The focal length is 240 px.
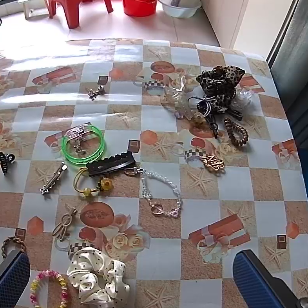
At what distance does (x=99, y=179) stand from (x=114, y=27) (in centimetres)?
151.7

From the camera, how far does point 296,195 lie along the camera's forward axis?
0.401 m

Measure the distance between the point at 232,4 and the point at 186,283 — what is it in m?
1.328

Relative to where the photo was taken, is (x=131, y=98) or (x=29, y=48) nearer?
(x=131, y=98)

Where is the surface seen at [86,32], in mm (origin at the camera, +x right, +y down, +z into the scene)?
(-451, -878, 1511)

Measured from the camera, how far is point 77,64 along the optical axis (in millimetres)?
514

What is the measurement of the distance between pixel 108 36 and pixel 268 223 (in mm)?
1534

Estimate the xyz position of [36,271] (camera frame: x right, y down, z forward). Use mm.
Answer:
(-178, 177, 305)

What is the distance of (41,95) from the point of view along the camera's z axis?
47.2cm

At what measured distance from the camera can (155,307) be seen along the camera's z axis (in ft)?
0.971

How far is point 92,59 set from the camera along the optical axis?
0.523 m

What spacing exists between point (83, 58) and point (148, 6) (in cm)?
136.5

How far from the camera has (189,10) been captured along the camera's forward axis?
1.586 meters

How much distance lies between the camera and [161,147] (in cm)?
42.6

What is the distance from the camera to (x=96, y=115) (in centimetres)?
45.3

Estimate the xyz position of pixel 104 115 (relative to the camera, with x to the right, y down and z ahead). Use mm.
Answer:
(-94, -76, 454)

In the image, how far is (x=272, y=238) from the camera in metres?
0.358

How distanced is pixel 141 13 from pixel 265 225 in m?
1.735

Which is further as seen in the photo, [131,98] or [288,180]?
[131,98]

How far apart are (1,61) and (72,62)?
0.222 metres

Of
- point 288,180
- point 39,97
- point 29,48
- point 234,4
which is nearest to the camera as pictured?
point 288,180

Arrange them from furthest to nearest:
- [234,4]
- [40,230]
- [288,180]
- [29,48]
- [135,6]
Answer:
[135,6] > [234,4] > [29,48] > [288,180] > [40,230]

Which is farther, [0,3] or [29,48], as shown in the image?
[0,3]
